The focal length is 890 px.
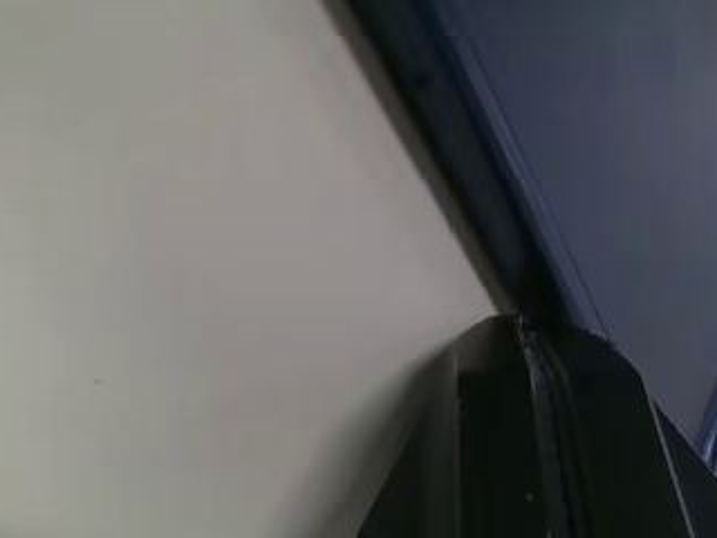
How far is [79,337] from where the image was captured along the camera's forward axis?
0.223 feet

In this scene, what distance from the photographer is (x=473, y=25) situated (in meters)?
0.077

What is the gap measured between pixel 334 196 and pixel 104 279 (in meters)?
0.023

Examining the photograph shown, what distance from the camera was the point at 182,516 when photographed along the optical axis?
0.242 ft

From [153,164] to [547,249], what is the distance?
39 millimetres

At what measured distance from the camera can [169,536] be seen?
73 millimetres

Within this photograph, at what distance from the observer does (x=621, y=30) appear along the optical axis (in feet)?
0.315

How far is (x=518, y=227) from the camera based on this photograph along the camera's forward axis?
3.40 inches

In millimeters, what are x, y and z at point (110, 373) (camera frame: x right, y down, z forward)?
(-19, 8, 70)

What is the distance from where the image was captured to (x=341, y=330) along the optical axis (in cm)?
8.6

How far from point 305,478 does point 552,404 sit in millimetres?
25

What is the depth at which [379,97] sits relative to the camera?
79 millimetres

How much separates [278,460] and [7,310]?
0.091 ft

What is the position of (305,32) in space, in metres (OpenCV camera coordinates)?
(-0.004, -0.020, 0.075)

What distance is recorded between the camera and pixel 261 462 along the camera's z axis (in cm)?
7.9

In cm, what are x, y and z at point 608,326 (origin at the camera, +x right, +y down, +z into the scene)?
(2.8, 0.6, 9.7)

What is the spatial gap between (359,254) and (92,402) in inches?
1.12
